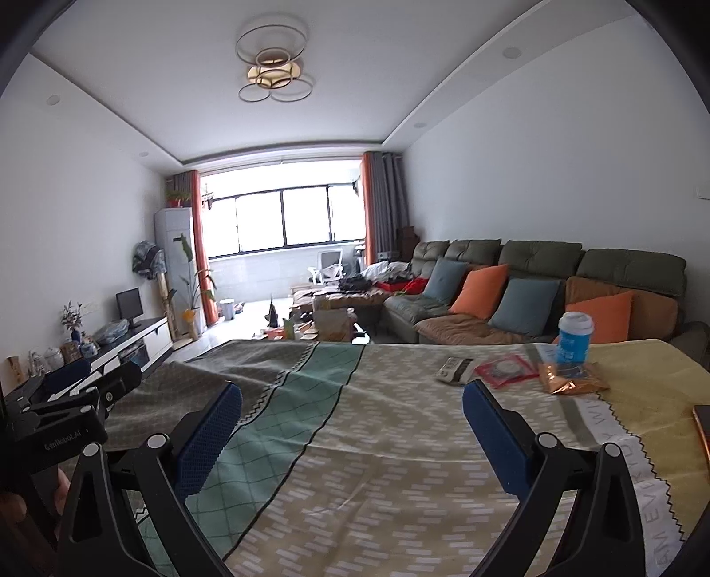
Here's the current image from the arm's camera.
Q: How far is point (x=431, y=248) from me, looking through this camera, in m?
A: Its depth is about 2.635 m.
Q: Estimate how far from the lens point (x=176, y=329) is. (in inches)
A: Around 105.3 in.
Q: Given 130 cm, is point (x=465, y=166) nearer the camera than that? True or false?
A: False
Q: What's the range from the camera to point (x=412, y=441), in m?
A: Maybe 0.221 m.
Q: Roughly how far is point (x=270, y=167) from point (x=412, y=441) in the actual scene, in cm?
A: Roughly 402.0 cm.
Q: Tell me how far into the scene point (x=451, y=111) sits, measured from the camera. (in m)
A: It's about 2.096 m away.
